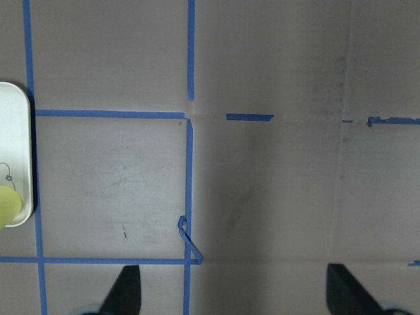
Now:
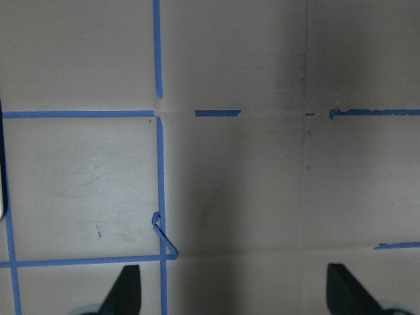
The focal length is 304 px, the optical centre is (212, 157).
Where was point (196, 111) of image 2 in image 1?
[227, 115]
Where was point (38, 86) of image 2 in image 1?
[71, 85]
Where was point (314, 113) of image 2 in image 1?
[351, 120]
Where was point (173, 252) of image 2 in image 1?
[198, 257]
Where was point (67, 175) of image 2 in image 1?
[96, 175]
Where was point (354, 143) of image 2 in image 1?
[393, 153]
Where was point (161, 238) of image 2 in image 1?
[187, 242]
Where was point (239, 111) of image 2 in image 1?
[272, 116]
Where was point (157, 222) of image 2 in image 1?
[183, 226]
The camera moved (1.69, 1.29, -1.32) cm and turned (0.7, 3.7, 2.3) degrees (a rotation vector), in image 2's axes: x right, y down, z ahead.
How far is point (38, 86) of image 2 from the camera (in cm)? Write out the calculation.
In image 1: (71, 85)
Lens distortion: small
Without the rotation = (71, 85) rotated by (-0.7, -3.7, -2.3) degrees = (44, 93)
Parallax in y = 93 - 86 = 7 px, too small to triangulate
Depth by eye ≈ 45.6 cm
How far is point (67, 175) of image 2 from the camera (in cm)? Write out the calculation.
In image 1: (96, 175)
Lens distortion: small
Without the rotation = (96, 175) rotated by (-0.7, -3.7, -2.3) degrees = (74, 184)
Parallax in y = 184 - 175 = 9 px, too small to triangulate
Depth by eye ≈ 47.7 cm
